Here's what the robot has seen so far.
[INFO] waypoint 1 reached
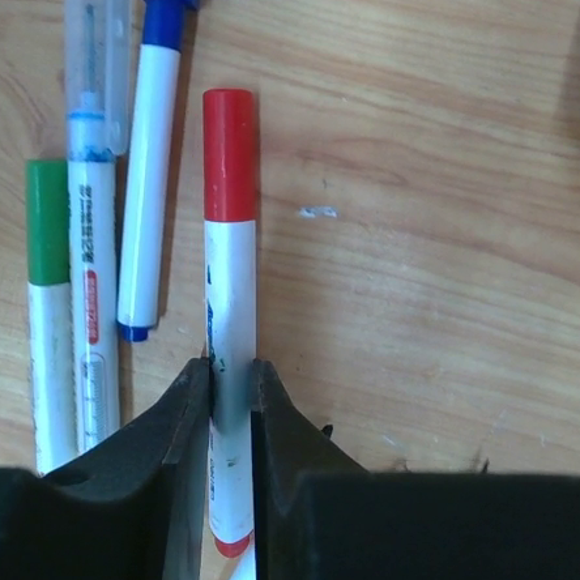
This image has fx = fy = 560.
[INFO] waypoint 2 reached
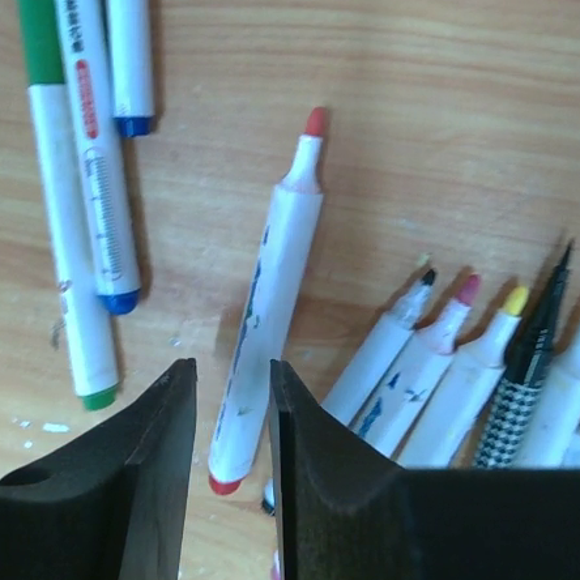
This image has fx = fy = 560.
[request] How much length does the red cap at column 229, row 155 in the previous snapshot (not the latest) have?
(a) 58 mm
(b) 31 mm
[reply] (b) 31 mm
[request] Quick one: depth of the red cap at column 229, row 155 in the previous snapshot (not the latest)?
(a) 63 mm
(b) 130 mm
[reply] (b) 130 mm
